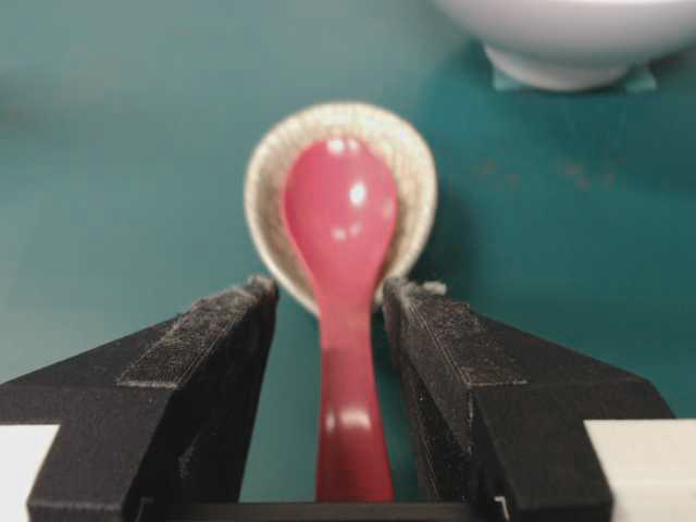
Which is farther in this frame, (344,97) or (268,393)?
(344,97)

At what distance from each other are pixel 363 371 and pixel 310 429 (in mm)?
41

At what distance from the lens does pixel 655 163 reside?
0.266 metres

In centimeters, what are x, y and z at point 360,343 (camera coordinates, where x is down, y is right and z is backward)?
(1.9, 0.4, -18.6)

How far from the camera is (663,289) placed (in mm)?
232

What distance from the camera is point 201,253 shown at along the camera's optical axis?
0.821ft

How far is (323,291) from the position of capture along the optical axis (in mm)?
208

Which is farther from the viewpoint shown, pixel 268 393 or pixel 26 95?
pixel 26 95

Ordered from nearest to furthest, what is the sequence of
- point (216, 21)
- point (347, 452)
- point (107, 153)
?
point (347, 452), point (107, 153), point (216, 21)

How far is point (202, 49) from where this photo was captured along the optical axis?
0.327 metres

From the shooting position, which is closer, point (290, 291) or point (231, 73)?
point (290, 291)

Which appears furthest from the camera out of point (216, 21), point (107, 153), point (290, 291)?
point (216, 21)

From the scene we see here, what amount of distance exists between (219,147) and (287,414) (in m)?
0.122

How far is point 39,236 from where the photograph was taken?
261 mm

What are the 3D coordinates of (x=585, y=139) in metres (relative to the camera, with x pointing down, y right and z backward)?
(-0.051, 0.095, -0.276)

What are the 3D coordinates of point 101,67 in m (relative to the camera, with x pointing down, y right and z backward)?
(-0.093, -0.111, -0.323)

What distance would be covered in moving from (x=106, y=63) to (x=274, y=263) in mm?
170

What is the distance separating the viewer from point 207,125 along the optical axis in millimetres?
292

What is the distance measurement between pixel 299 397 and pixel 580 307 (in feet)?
0.311

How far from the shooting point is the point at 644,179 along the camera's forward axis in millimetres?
262

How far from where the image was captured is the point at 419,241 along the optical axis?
222 mm

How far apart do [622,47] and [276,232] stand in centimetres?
12.9
